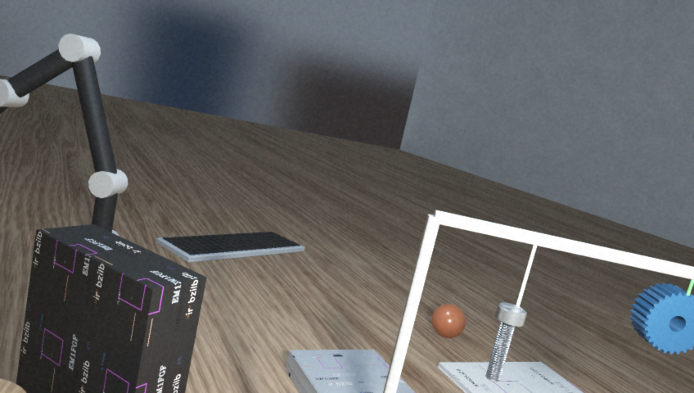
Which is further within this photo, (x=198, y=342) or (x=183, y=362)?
(x=198, y=342)

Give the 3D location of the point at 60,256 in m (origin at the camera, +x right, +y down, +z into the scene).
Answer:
(-0.273, 0.057, 0.534)

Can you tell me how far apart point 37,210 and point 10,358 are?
69.4 cm

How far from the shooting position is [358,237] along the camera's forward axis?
1.769 m

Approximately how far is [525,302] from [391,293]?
408 mm

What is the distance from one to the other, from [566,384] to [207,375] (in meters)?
0.628

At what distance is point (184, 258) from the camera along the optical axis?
47.39 inches

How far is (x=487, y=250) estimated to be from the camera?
1997mm

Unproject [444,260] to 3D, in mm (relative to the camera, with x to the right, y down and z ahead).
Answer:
(300, 197, 1717)

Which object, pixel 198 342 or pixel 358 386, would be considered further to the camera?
pixel 198 342

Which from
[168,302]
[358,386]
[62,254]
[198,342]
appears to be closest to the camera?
[168,302]

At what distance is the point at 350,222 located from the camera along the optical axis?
6.425 feet

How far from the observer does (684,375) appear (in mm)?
1198

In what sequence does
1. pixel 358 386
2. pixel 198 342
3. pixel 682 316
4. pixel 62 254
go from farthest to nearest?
pixel 198 342
pixel 358 386
pixel 62 254
pixel 682 316

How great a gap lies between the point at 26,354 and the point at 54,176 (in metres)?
1.246

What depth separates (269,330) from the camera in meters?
0.961

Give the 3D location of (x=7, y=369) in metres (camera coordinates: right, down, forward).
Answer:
(-0.417, 0.213, 0.688)

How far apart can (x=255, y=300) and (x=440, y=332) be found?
1.193 feet

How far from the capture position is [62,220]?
128.6 centimetres

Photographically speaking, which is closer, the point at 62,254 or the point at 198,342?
the point at 62,254

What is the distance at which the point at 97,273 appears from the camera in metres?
0.508

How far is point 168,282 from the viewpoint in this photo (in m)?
0.493

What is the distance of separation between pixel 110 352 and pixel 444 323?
2.316 ft
